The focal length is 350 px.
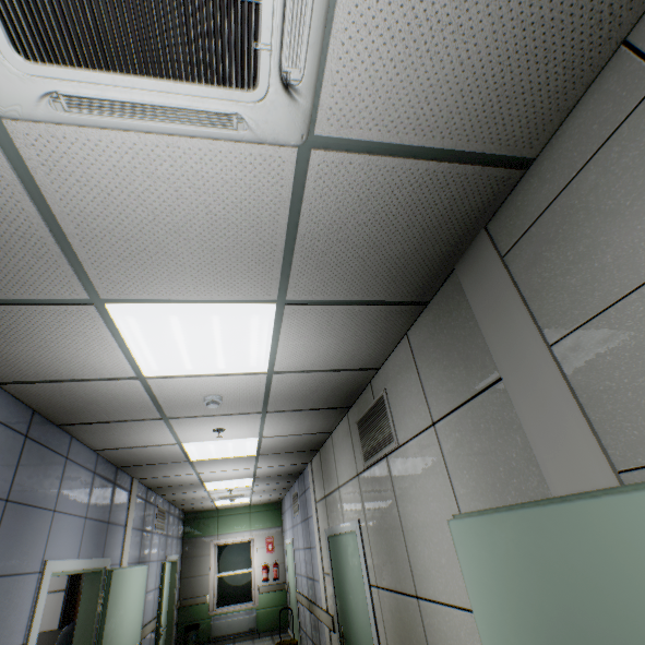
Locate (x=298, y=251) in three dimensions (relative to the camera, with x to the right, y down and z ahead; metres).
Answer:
(-0.12, -0.36, 1.77)

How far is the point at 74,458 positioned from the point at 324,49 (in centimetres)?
439

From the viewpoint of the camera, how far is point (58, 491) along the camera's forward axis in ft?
11.0

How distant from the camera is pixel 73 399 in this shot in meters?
2.87

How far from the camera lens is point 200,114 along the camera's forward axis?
1114 millimetres

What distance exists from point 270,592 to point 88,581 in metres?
7.45

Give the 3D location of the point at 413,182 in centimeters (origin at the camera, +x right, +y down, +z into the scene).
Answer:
(39, -60, 152)

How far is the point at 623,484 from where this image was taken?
1171mm

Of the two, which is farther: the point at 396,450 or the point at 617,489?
the point at 396,450

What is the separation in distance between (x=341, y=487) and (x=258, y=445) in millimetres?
1311

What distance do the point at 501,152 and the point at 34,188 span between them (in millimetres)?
1835

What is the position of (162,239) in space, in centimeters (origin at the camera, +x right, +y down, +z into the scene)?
(-73, -38, 158)

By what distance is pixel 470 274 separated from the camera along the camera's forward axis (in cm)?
190

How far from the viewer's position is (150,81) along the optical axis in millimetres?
1020

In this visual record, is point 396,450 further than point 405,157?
Yes

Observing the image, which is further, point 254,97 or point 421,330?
point 421,330

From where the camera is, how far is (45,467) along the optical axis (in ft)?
10.3

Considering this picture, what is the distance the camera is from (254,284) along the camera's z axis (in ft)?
6.35

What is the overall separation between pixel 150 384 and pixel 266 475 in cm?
488

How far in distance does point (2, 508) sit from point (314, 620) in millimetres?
5780

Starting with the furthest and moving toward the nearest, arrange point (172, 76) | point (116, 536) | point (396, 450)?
1. point (116, 536)
2. point (396, 450)
3. point (172, 76)

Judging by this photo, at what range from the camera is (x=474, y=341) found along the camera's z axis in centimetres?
192

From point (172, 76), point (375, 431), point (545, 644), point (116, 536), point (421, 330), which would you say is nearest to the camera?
point (172, 76)
